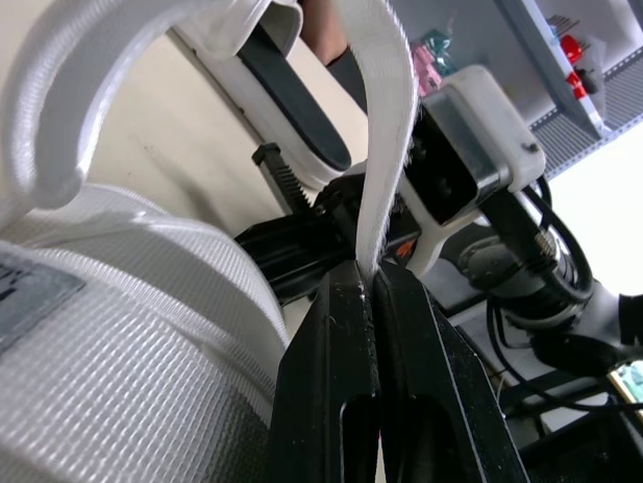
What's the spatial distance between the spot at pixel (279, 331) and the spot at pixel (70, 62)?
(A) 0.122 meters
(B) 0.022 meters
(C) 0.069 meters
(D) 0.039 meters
C

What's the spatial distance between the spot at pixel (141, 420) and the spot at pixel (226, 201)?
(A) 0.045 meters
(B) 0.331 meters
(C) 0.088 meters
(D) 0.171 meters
D

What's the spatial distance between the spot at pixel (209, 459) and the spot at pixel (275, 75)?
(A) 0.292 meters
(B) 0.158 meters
A

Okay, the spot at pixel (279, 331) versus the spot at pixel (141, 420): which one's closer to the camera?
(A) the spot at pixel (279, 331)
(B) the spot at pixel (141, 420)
B

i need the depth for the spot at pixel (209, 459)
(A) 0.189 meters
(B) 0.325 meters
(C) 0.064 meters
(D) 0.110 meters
C

